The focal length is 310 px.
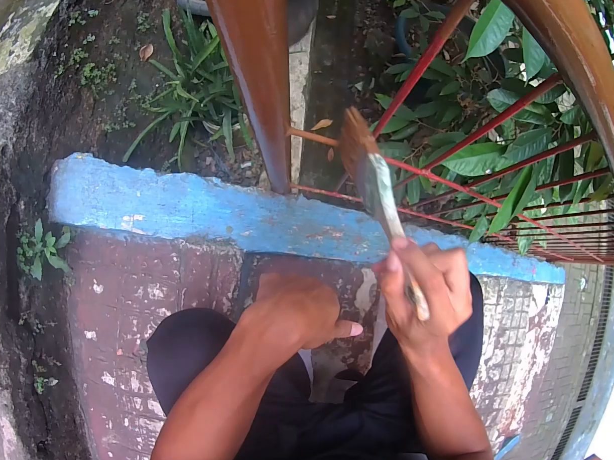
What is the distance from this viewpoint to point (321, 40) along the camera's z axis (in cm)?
130.2

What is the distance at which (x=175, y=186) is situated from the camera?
1.776ft

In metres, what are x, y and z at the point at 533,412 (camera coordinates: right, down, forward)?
(2.062, 1.565, 1.819)

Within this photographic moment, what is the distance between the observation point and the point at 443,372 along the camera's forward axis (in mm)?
309

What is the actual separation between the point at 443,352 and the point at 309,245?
0.414 m

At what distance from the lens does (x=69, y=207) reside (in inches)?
17.38

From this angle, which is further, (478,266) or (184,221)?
(478,266)

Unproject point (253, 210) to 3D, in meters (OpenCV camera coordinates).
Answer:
(-0.106, -0.040, 0.613)

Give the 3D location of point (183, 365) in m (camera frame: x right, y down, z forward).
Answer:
(-0.153, 0.171, 0.340)

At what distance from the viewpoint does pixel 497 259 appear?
44.16 inches

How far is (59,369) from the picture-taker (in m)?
0.428

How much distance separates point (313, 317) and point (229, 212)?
369 millimetres

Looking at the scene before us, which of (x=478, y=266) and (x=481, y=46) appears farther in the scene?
(x=478, y=266)

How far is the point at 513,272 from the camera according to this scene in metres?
1.217

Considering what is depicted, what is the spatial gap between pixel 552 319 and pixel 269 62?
2.675m

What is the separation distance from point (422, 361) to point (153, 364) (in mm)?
331

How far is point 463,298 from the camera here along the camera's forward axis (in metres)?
0.246

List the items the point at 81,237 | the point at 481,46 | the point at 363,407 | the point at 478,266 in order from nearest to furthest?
the point at 481,46, the point at 363,407, the point at 81,237, the point at 478,266

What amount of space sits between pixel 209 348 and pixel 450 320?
10.83 inches

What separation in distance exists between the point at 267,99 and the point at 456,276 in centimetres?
22.3

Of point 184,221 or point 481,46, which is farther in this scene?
point 184,221

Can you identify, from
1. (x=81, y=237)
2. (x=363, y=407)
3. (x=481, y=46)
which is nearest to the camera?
(x=481, y=46)

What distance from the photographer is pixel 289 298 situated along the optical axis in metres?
0.277
